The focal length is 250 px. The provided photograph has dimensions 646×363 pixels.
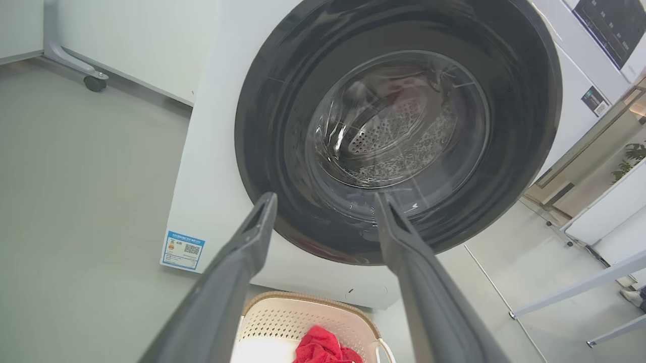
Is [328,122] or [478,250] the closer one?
[328,122]

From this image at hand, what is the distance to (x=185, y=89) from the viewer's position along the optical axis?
0.981 meters

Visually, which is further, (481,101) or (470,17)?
(481,101)

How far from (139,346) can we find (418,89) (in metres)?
0.636

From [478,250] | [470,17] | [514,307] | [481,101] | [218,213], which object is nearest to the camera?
[470,17]

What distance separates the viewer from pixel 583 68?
0.334m

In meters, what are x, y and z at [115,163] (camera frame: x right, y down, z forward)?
(-0.605, -0.086, 0.688)

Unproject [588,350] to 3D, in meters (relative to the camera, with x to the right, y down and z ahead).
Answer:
(1.446, 0.865, 1.226)

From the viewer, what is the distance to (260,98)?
30.8 cm

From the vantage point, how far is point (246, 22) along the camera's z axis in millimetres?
277

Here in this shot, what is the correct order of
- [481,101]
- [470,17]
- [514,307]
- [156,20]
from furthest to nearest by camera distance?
[514,307] → [156,20] → [481,101] → [470,17]

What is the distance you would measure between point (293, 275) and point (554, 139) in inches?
21.37

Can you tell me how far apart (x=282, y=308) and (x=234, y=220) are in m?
0.202

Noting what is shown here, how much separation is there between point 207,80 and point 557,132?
54.0 cm

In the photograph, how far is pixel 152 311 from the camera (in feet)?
1.546

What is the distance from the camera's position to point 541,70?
11.72 inches

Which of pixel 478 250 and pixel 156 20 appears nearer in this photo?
pixel 156 20

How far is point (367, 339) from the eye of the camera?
1.664 ft

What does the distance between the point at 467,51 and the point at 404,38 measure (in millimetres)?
81

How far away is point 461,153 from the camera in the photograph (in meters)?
0.420

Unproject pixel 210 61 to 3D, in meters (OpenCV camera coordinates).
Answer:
(-0.140, -0.163, 0.297)

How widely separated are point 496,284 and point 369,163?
1315 millimetres

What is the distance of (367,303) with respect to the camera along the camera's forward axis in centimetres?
67.6
